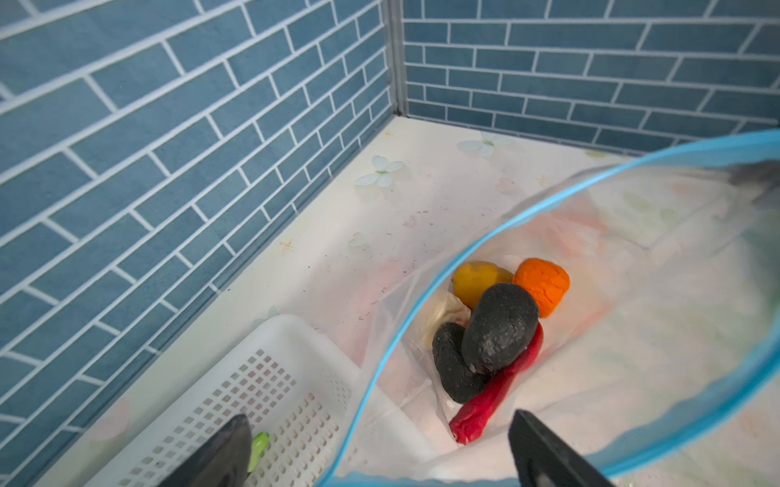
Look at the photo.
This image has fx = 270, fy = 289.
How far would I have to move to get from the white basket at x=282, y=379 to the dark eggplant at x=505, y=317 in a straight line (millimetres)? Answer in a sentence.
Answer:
The distance from the white basket at x=282, y=379 to the dark eggplant at x=505, y=317 is 261 millimetres.
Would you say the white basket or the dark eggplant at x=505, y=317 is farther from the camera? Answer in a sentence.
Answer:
When the white basket and the dark eggplant at x=505, y=317 are compared by camera distance, the farther is the white basket.
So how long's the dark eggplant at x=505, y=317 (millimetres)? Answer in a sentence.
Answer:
The overall length of the dark eggplant at x=505, y=317 works out to 79 millimetres.
